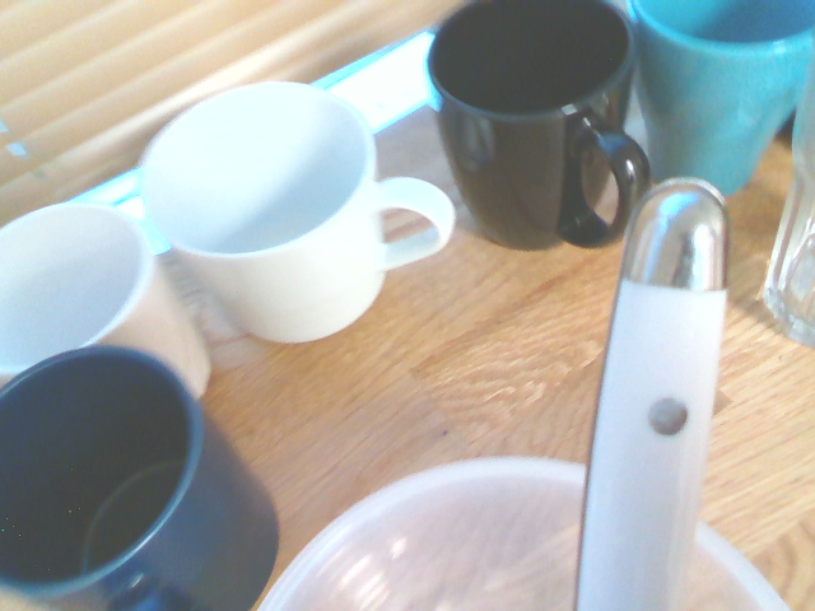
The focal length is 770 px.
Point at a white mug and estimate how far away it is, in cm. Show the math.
Location: (261, 190)
Edge pixels: (205, 100), (375, 297)
Apparent span = √((375 − 205)² + (297 − 100)²) = 260 px
Physical span ≈ 11.8 cm
Distance from the camera = focal length × physical span ÷ apparent span = 770 × 11.8 ÷ 260 = 34.9 cm
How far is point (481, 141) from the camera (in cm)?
31.5
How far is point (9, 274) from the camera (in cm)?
32.4
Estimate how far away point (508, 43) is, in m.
0.359
